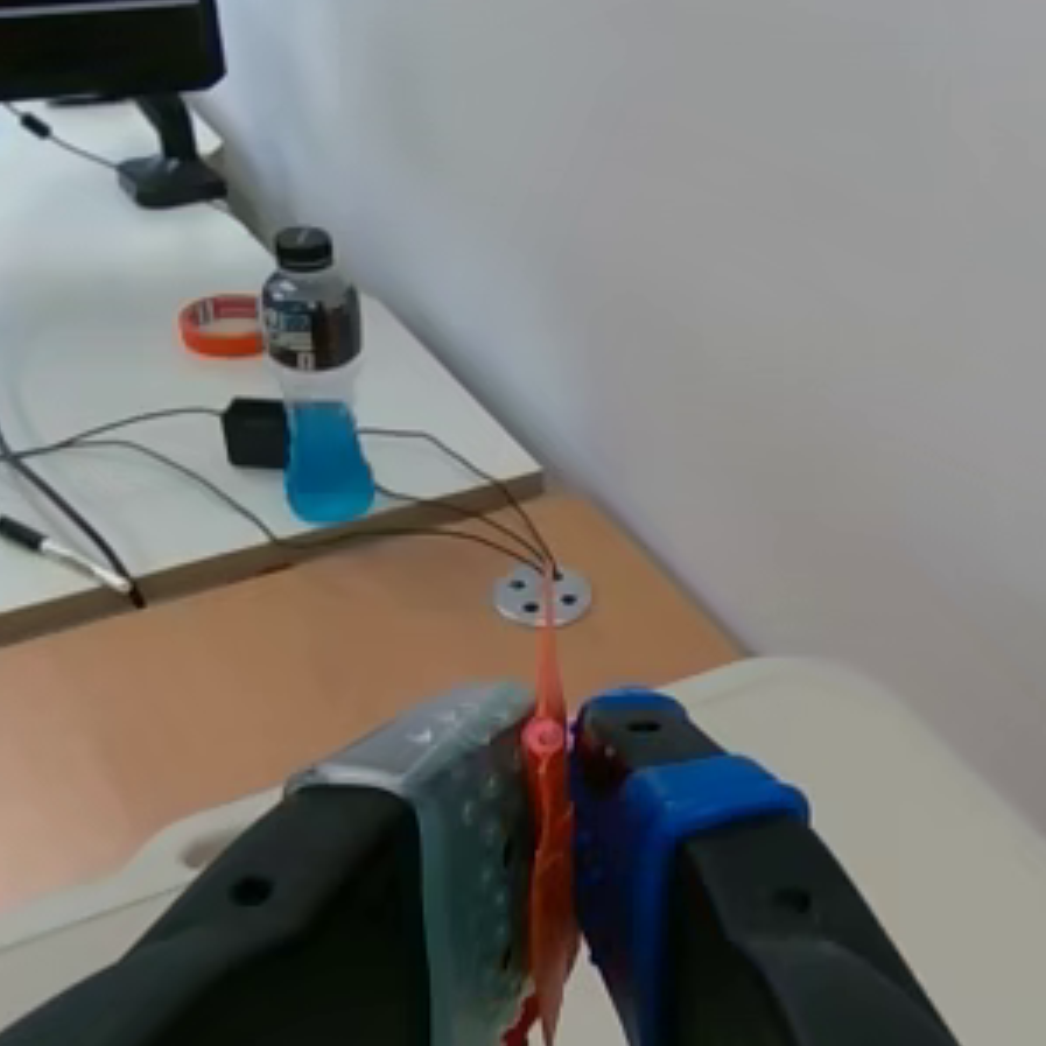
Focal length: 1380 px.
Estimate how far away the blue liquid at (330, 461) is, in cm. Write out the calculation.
Actual span: about 9.3 cm
Edge pixels: (330, 404), (330, 523)
Span in the image = 523 - 404 = 119 px
Distance from the camera = focal length * actual span / span in the image = 1380 * 9.3 / 119 = 107.8 cm
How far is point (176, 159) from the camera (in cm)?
153.1
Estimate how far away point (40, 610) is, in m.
0.979
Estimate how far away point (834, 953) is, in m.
0.084
